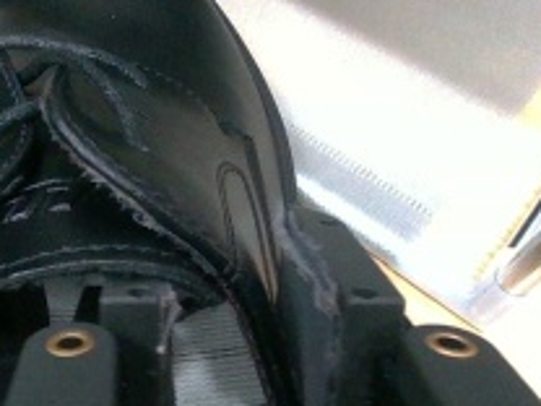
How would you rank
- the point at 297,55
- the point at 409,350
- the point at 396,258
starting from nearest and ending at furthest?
the point at 409,350, the point at 396,258, the point at 297,55

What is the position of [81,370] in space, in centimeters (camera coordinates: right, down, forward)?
(-2.2, 2.0, 6.3)

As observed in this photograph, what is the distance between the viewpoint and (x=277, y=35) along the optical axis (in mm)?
247

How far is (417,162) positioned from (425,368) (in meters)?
0.157

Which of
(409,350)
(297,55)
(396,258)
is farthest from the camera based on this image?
(297,55)

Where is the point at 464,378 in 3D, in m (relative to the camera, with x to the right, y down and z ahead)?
(0.022, 0.020, 0.068)

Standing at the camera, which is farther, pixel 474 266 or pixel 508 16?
pixel 508 16

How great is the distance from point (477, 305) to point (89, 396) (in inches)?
5.79

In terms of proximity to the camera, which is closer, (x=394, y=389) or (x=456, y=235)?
(x=394, y=389)

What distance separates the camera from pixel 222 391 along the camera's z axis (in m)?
0.167

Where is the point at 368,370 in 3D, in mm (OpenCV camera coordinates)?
(13, 23, 80)

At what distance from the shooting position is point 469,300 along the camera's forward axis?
0.187 meters

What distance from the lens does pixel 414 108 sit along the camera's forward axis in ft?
0.762

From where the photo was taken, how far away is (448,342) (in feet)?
0.250

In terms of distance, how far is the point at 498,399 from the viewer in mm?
65

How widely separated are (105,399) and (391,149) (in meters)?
0.178

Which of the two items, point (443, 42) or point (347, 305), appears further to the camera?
point (443, 42)

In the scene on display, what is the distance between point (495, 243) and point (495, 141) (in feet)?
0.140

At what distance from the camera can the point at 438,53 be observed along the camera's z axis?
24.8 cm

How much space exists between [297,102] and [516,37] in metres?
0.098

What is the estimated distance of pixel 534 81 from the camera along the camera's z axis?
244 millimetres

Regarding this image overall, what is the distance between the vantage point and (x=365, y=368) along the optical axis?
8.0cm

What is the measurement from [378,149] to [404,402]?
156 millimetres
